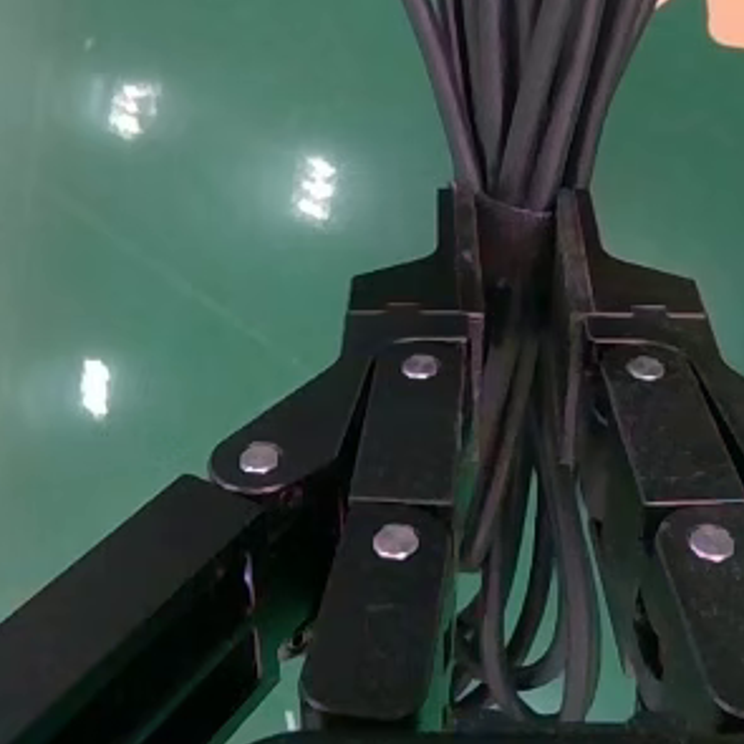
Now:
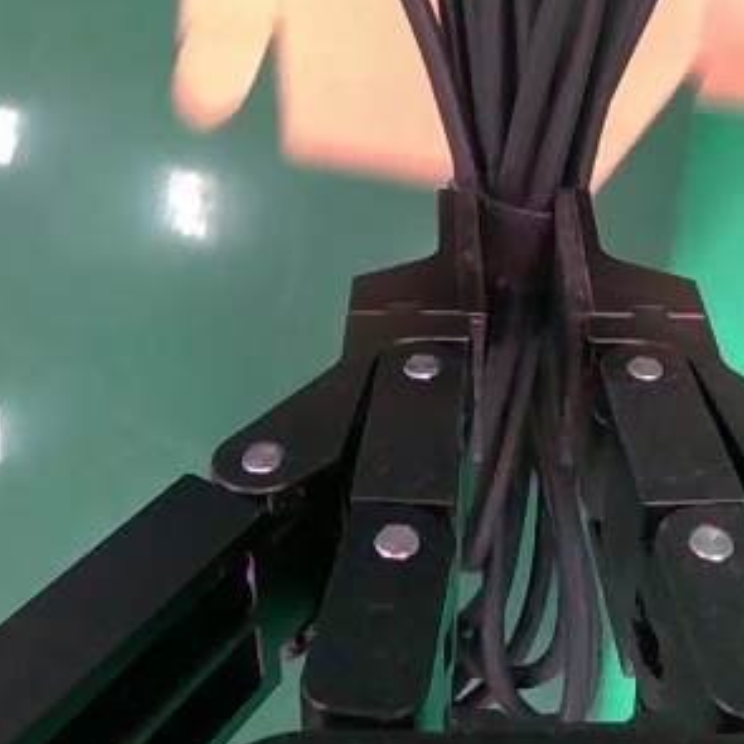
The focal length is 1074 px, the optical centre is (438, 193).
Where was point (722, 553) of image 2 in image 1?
on the gripper
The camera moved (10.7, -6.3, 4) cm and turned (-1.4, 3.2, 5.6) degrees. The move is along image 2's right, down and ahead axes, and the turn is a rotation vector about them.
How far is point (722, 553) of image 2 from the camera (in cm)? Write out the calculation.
In image 1: it moves with the camera, so can't triangulate
Estimated depth ≈ 9.1 cm
